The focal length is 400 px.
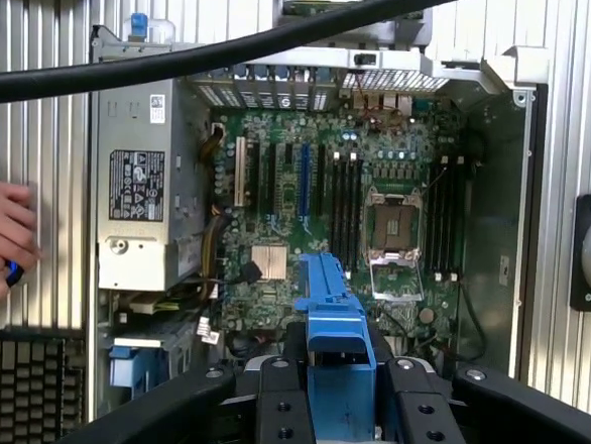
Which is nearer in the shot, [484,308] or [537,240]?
[537,240]

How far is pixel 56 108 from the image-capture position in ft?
1.757

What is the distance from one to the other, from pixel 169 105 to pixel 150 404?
0.322m

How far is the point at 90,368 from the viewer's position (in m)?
0.370

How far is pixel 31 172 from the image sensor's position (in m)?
0.537

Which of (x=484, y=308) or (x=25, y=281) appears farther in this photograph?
(x=25, y=281)

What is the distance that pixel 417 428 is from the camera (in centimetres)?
7.8

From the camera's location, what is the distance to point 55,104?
0.536m

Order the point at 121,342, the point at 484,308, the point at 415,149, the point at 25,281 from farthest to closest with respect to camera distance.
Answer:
the point at 25,281
the point at 415,149
the point at 484,308
the point at 121,342

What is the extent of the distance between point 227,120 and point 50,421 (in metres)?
0.452

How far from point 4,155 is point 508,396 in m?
0.641

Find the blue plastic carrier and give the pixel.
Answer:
[335, 311]

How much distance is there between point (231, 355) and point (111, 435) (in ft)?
1.541

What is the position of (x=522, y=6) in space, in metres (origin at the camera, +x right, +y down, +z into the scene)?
(0.301, -0.285, 0.516)

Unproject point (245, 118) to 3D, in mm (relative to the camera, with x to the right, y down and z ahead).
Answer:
(-64, -132, 510)

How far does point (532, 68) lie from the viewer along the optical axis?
35.5 centimetres

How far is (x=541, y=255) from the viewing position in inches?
21.08

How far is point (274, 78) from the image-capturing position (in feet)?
1.300
